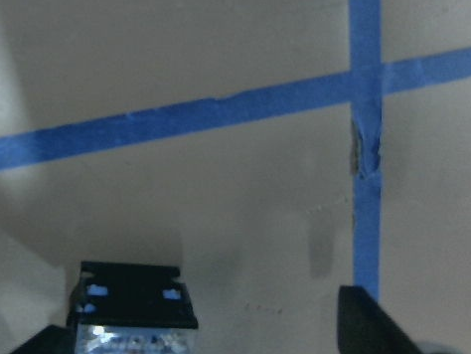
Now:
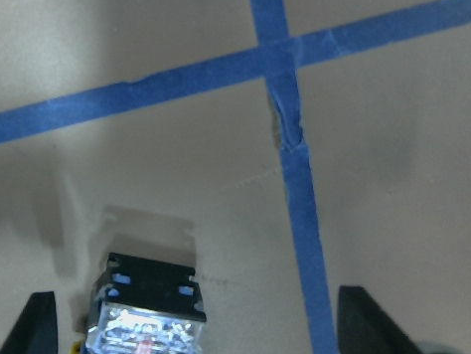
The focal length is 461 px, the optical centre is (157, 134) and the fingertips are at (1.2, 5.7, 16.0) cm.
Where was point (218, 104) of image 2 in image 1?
[302, 127]
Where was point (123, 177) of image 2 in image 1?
[195, 198]
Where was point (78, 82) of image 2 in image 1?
[163, 95]
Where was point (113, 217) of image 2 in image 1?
[181, 239]
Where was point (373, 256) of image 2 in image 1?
[424, 285]
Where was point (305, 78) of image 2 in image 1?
[390, 105]
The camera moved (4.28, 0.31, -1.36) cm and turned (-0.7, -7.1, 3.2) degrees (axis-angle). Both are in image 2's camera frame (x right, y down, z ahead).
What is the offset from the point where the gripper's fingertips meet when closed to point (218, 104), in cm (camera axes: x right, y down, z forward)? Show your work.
Match in image 1: (302, 127)
Lens distortion: small
Corrected for the turn = (302, 127) rotated by (0.7, 7.1, -3.2) degrees = (367, 111)
Disparity in x = 367 − 218 = 149 px
Pixels from centre = 367 − 157 = 210 px
Depth = (focal length × move right − pixels from centre × move ahead) ÷ disparity = (461 × 4.28 − 210 × (-1.36)) ÷ 149 = (1973.08 − (-285.6)) ÷ 149 = 2258.68 ÷ 149 = 15.2 cm
Right of the camera = (x − centre x) × depth ÷ focal length = (218 − 157) × 15.2 ÷ 461 = 2.0 cm
Down from the camera = (y − centre y) × depth ÷ focal length = (104 − 134) × 15.2 ÷ 461 = -1.0 cm
Offset = (right, down, depth) − fingertips = (2.0, -1.0, 15.2) − (1.2, 5.7, 16.0) = (0.8, -6.7, -0.8) cm
Is that point where the fingertips would close? no
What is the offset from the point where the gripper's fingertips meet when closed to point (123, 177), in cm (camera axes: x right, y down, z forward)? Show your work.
Match in image 1: (195, 198)
Lens distortion: small
Corrected for the turn = (195, 198) rotated by (0.7, 7.1, -3.2) degrees = (257, 190)
Disparity in x = 257 − 123 = 134 px
Pixels from centre = 257 − 157 = 100 px
Depth = (focal length × move right − pixels from centre × move ahead) ÷ disparity = (461 × 4.28 − 100 × (-1.36)) ÷ 134 = (1973.08 − (-136)) ÷ 134 = 2109.08 ÷ 134 = 15.7 cm
Right of the camera = (x − centre x) × depth ÷ focal length = (123 − 157) × 15.7 ÷ 461 = -1.2 cm
Down from the camera = (y − centre y) × depth ÷ focal length = (177 − 134) × 15.7 ÷ 461 = 1.5 cm
Offset = (right, down, depth) − fingertips = (-1.2, 1.5, 15.7) − (1.2, 5.7, 16.0) = (-2.4, -4.2, -0.3) cm
Is that point where the fingertips would close? no
